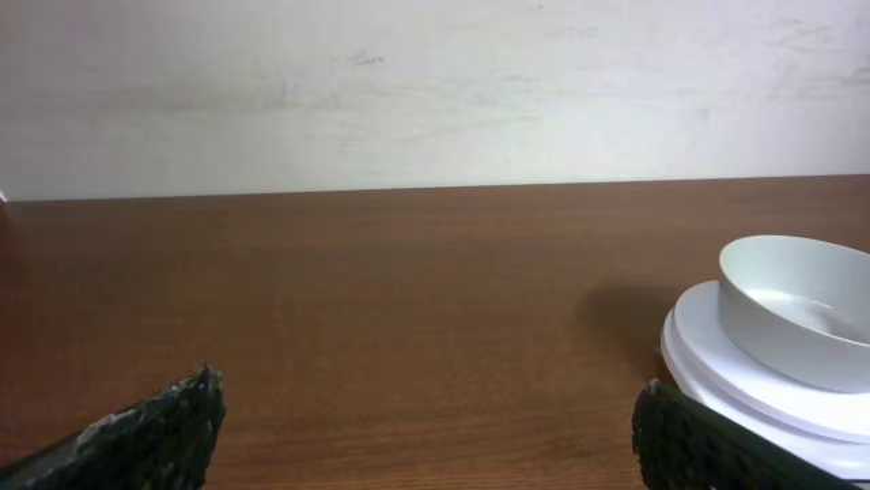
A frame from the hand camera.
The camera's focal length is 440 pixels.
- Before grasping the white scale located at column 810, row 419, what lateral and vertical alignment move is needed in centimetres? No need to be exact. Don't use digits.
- twenty-two centimetres to the right / thirteen centimetres down
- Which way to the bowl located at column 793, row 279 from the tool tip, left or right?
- right
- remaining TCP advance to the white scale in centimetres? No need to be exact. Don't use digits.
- eleven centimetres
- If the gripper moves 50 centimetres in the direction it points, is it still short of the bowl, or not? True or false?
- false
